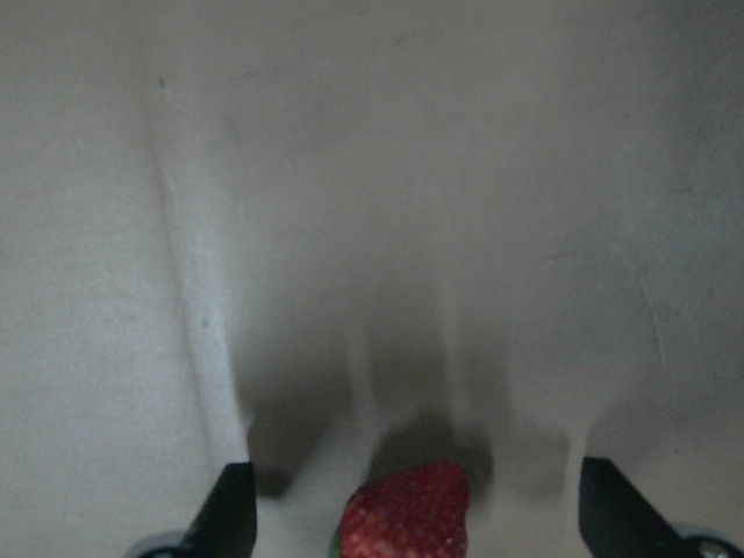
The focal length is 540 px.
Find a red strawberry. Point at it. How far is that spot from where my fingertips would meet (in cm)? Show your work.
Where the fingertips would meet: pixel (414, 475), depth ~ 16.0 cm
Red strawberry: pixel (409, 514), depth ~ 12.0 cm
Ahead = object depth - fingertip depth = 12.0 - 16.0 = -4.0 cm
Right of the fingertips ~ -0.4 cm
Down from the fingertips ~ -0.6 cm
Distance = sqrt(ahead**2 + right**2 + down**2) = sqrt((-4.0)**2 + (-0.4)**2 + (-0.6)**2) = 4.1 cm
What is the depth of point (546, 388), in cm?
13.7
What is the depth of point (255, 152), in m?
0.124
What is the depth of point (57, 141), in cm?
12.4
